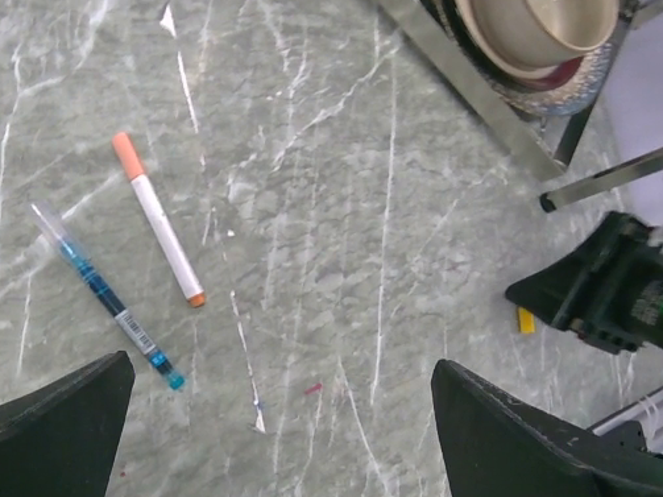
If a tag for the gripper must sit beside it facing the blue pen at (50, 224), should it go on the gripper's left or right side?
left
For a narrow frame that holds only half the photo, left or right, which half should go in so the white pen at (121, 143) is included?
left
